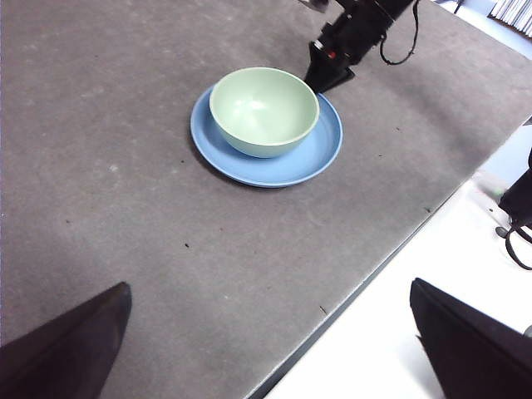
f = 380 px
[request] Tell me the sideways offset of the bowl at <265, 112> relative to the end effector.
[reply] Maybe 1.1 cm to the left.
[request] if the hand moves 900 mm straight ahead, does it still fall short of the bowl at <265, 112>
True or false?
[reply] false
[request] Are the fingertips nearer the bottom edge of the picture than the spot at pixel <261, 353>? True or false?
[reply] False.
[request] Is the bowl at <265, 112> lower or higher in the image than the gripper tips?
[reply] The bowl at <265, 112> is higher in the image.
